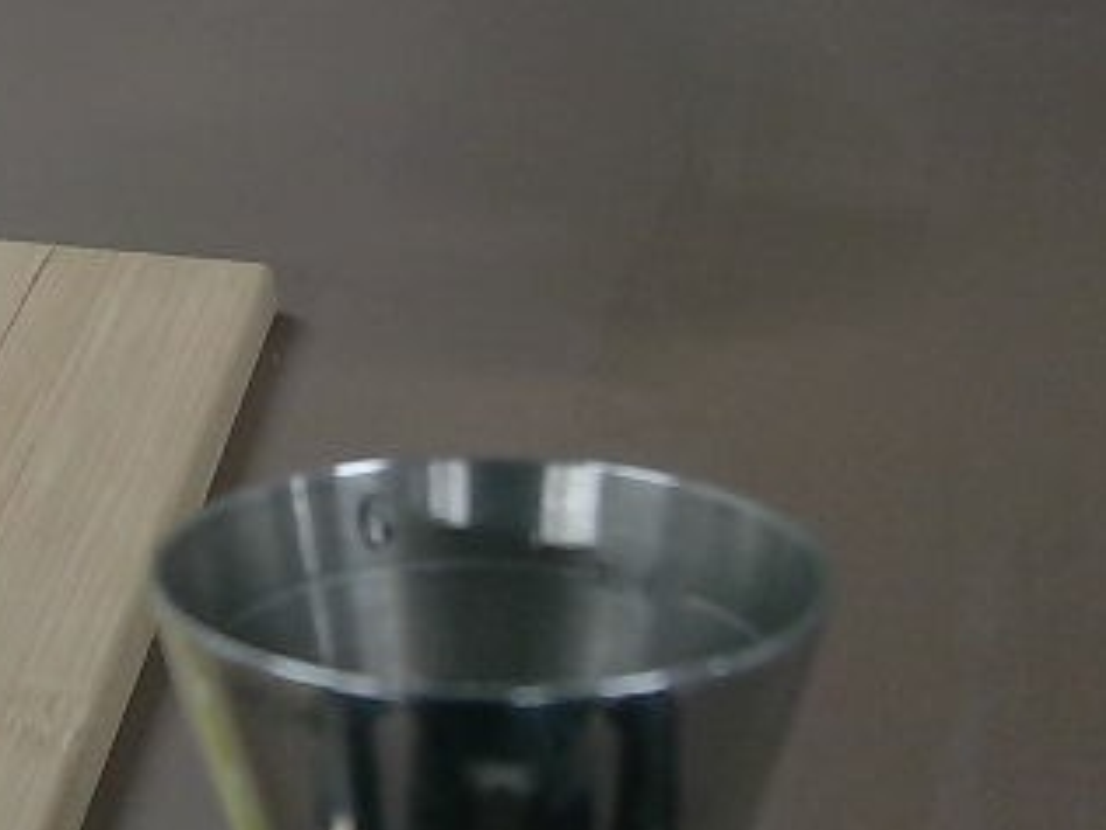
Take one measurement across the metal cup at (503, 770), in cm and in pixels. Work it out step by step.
Real size ≈ 3.8 cm
Endpoints: (211, 770), (768, 770)
Size in the image = 768 - 211 = 557 px
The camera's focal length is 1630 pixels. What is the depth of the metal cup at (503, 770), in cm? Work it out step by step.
Distance from the camera = focal length · real size / size in the image = 1630 · 3.8 / 557 = 11.1 cm
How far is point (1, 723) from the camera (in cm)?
34.1
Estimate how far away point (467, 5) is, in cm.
55.9
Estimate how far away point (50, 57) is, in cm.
56.1
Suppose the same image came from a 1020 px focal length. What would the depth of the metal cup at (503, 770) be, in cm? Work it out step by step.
Distance from the camera = focal length · real size / size in the image = 1020 · 3.8 / 557 = 7.0 cm
